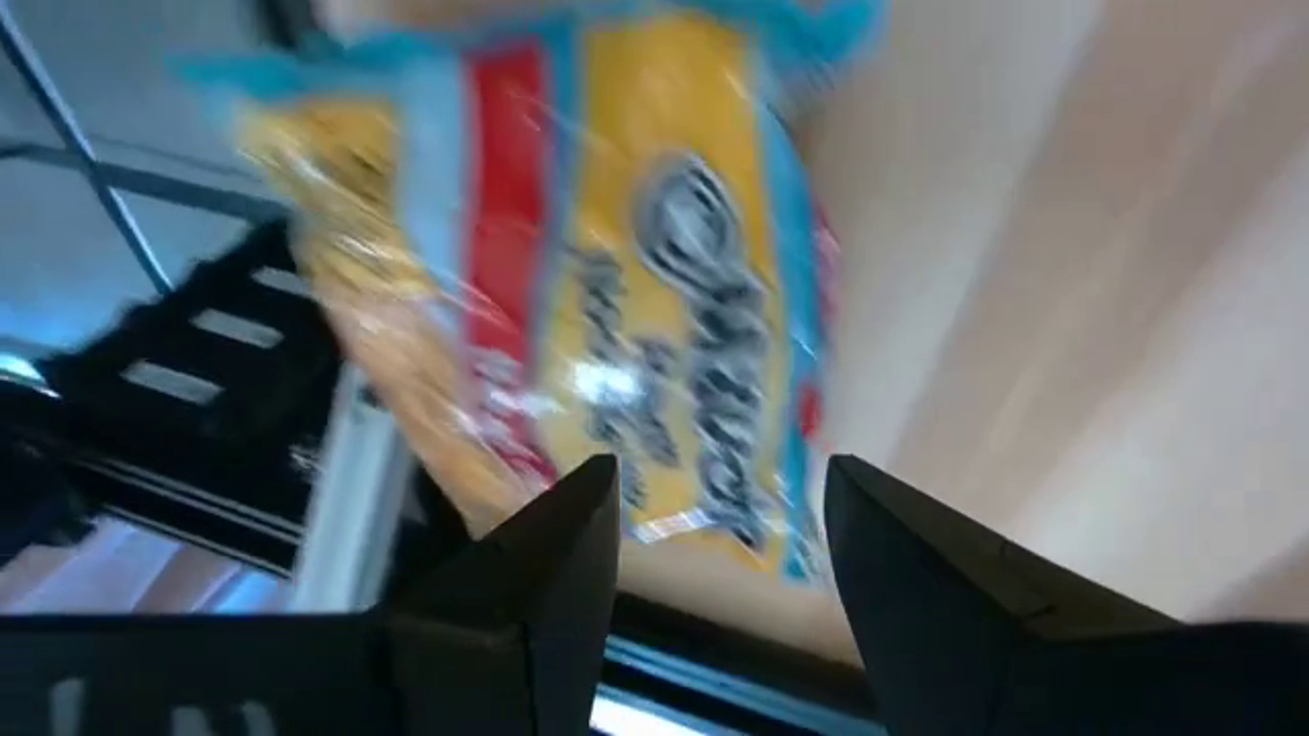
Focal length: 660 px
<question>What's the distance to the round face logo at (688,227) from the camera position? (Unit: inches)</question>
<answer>roughly 4.0 in</answer>
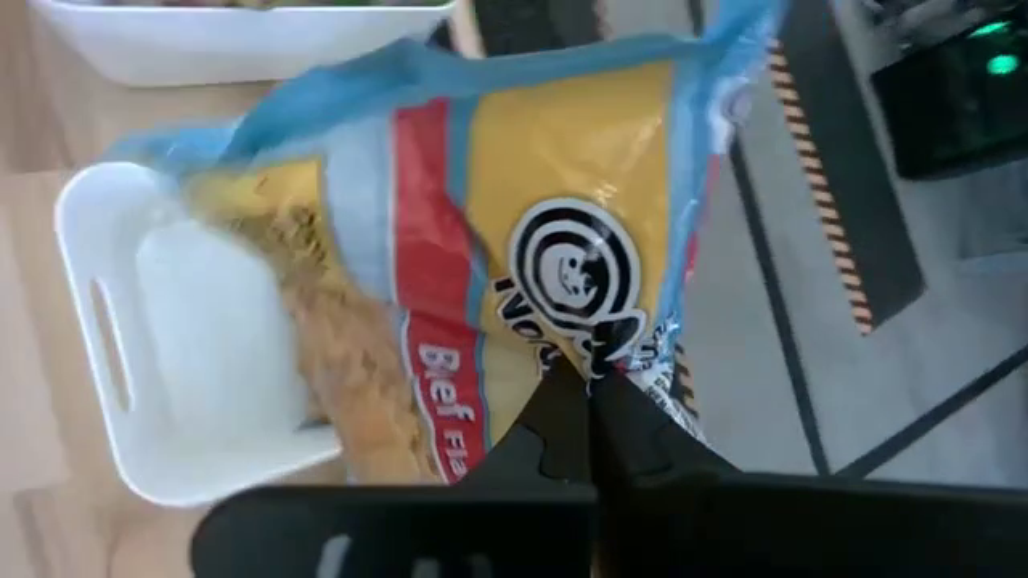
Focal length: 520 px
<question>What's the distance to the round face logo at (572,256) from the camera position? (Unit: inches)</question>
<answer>roughly 3.5 in</answer>
